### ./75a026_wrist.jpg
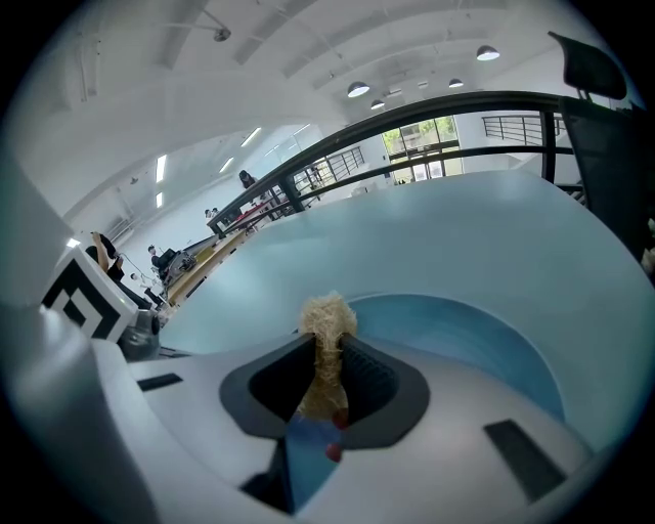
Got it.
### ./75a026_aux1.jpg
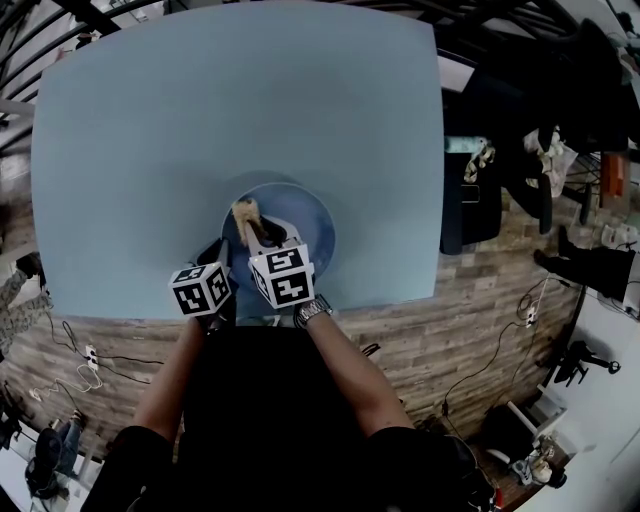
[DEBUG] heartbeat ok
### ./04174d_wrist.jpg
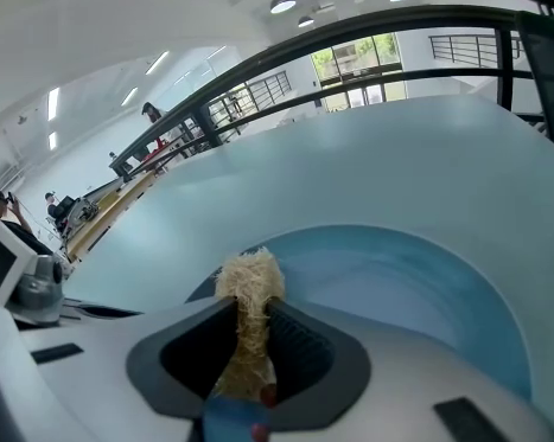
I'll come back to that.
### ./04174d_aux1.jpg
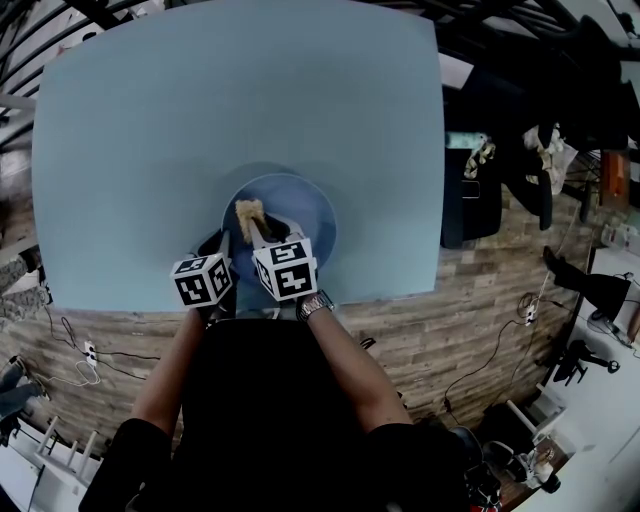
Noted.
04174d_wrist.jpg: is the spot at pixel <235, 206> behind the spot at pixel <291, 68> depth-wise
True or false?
False

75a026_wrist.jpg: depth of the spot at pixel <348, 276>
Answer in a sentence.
Its depth is about 23.9 centimeters.

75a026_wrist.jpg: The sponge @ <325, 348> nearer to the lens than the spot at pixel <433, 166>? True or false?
True

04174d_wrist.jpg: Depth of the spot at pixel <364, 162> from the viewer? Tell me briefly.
Around 25.6 centimeters.

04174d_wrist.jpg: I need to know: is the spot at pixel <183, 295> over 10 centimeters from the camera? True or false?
True

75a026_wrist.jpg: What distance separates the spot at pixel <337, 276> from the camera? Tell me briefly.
24.9 centimeters.

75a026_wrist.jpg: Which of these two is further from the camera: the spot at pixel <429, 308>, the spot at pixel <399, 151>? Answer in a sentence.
The spot at pixel <399, 151> is more distant.

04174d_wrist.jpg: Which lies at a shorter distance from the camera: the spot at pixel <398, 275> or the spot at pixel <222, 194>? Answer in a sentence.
The spot at pixel <398, 275> is nearer the lens.

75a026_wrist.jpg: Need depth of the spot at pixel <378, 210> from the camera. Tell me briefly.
Approximately 38.8 centimeters.

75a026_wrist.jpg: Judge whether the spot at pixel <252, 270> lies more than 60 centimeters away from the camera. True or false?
False

